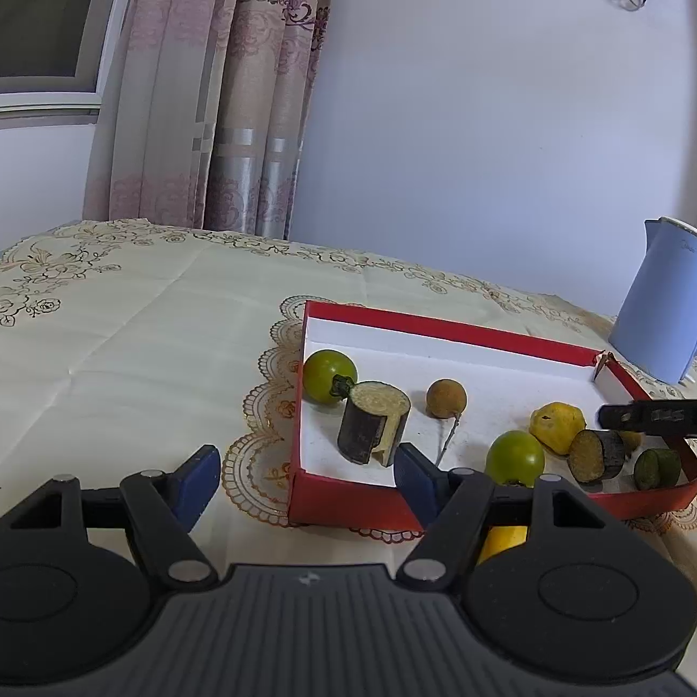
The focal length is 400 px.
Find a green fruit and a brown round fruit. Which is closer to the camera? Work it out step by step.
Green fruit: pixel (515, 455), depth ≈ 19.1 cm
Brown round fruit: pixel (446, 395), depth ≈ 24.5 cm
Compare the depths: 19.1 < 24.5
Closer to the camera: green fruit
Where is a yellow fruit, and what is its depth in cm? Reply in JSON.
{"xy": [557, 422], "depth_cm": 23.4}
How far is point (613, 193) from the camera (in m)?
0.80
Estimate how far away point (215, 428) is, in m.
0.22
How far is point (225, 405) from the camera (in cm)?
24.0
